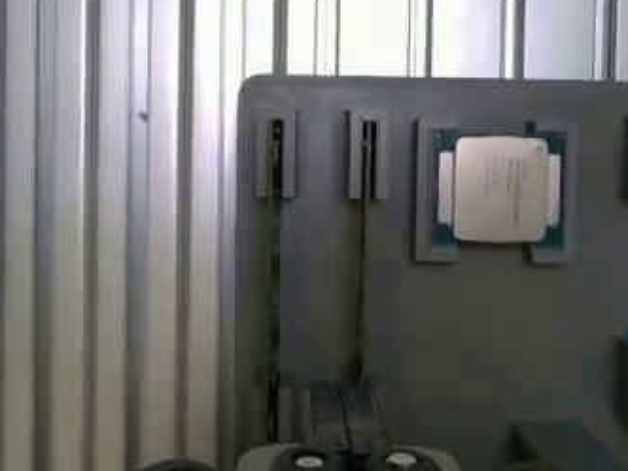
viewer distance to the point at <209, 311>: 324 mm
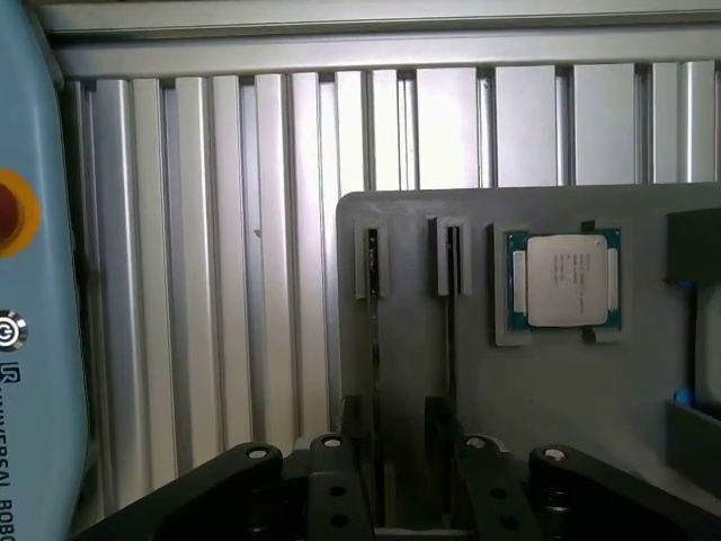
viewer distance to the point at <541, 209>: 214 mm
